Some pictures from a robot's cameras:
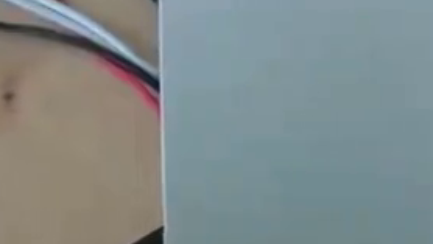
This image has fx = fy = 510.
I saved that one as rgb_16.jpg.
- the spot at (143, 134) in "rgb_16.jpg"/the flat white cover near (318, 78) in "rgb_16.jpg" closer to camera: The flat white cover near (318, 78) in "rgb_16.jpg".
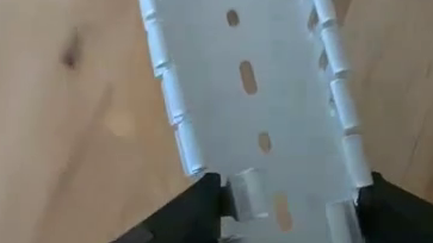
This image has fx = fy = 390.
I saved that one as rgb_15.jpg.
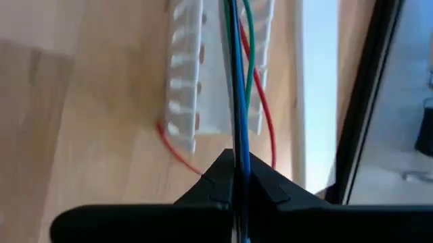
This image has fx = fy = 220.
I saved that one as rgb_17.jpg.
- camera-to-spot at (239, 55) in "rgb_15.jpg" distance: 123 millimetres.
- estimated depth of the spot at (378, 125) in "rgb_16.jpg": 76 millimetres.
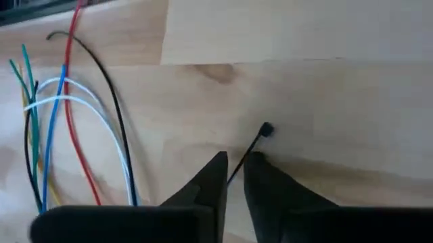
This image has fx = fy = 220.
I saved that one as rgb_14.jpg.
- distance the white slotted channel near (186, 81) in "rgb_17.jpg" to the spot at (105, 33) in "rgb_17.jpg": 58 millimetres.
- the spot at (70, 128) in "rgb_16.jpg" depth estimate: 138 millimetres.
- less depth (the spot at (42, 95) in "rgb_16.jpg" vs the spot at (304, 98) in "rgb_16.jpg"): The spot at (304, 98) in "rgb_16.jpg".
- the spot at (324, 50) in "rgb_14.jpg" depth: 84 millimetres.
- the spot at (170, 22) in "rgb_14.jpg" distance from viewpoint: 116 millimetres.
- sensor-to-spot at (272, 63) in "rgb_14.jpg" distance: 92 millimetres.
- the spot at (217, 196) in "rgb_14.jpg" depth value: 63 millimetres.
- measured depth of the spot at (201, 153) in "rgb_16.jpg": 79 millimetres.
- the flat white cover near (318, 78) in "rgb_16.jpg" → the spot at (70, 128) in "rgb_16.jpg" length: 80 millimetres.
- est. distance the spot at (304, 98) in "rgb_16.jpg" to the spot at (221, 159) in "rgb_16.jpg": 16 millimetres.
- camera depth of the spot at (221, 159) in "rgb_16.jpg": 78 millimetres.
